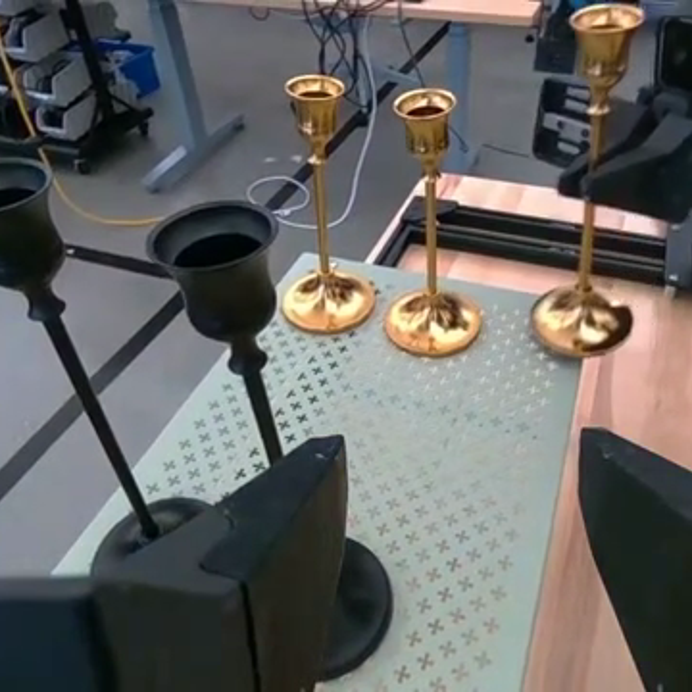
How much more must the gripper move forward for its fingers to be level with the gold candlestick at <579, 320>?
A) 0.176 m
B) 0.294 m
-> B) 0.294 m
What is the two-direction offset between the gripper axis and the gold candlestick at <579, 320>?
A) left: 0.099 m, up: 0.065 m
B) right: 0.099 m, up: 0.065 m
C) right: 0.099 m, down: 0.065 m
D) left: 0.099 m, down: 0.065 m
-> C) right: 0.099 m, down: 0.065 m
